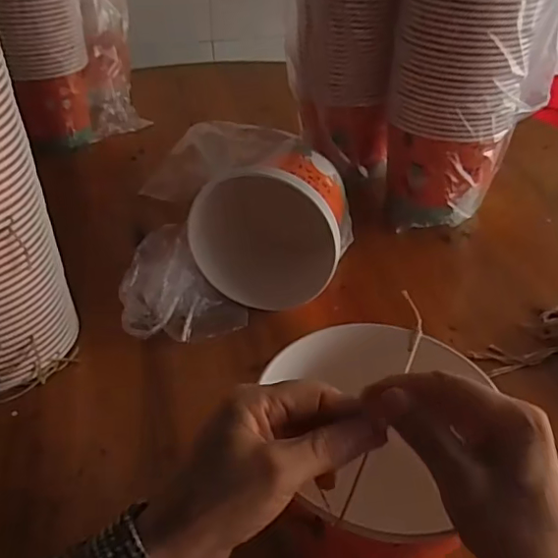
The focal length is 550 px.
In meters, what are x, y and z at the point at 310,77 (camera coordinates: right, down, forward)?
(0.044, -0.281, 0.769)

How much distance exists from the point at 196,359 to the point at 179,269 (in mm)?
105

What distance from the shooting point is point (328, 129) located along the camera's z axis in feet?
2.607

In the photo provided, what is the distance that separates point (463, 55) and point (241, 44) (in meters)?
0.980

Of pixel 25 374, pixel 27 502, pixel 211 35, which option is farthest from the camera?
pixel 211 35

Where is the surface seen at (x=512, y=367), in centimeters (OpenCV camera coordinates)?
(23.8, 9.1, 56.3)

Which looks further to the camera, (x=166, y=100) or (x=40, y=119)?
(x=166, y=100)

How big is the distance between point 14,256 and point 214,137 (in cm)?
43.4

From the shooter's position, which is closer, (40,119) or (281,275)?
(281,275)

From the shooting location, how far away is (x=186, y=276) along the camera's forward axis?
0.615m

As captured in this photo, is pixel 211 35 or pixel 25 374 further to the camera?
pixel 211 35

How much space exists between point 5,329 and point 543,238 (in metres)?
0.680

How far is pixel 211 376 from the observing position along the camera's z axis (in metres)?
0.561

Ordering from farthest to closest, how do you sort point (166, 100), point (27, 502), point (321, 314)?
point (166, 100)
point (321, 314)
point (27, 502)

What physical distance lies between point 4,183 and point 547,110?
1645mm

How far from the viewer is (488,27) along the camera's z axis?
0.601 m

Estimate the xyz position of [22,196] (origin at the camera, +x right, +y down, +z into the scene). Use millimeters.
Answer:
(-225, -72, 484)

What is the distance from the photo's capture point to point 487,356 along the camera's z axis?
57.6 cm

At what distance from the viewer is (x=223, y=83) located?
48.27 inches

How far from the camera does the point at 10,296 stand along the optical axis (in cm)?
49.6

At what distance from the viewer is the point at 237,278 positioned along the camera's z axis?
0.635 meters

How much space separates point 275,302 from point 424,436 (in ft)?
1.267

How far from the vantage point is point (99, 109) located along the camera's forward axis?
98.0 cm
